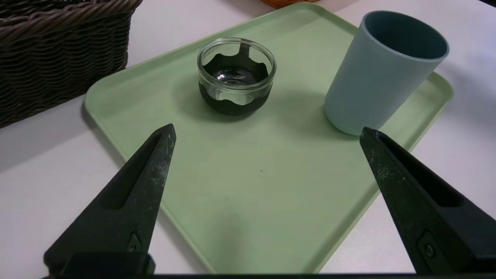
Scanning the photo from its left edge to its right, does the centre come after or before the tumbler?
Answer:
Before.
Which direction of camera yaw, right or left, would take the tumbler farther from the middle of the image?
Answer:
Left.
